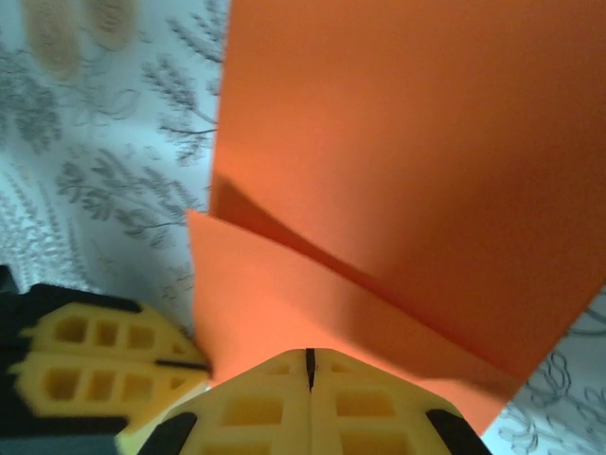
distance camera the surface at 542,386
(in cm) 8.0 cm
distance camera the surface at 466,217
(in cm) 7.8 cm
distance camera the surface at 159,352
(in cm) 14.1 cm
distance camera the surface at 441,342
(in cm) 9.0 cm
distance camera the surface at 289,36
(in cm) 8.7 cm
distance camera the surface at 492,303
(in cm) 8.1 cm
